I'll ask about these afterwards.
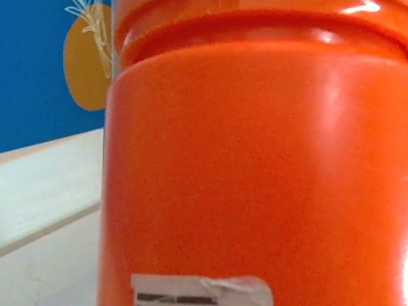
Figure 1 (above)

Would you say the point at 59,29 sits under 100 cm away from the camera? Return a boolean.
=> true
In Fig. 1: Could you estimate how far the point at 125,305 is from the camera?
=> 5.5 cm
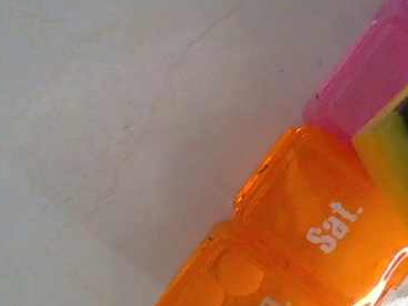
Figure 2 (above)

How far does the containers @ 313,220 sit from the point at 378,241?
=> 1.5 cm
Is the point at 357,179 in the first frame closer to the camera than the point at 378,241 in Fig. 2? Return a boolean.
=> true
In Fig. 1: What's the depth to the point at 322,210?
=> 4.8 cm
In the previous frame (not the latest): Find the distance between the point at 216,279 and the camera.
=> 4.9 cm
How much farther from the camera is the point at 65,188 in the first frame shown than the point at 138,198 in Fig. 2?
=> 58.0 cm
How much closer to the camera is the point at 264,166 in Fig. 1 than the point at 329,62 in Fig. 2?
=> 6.1 cm
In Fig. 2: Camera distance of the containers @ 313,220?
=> 9.1 cm
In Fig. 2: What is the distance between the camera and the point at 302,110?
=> 11.0 cm
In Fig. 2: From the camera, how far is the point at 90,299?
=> 11.2 cm
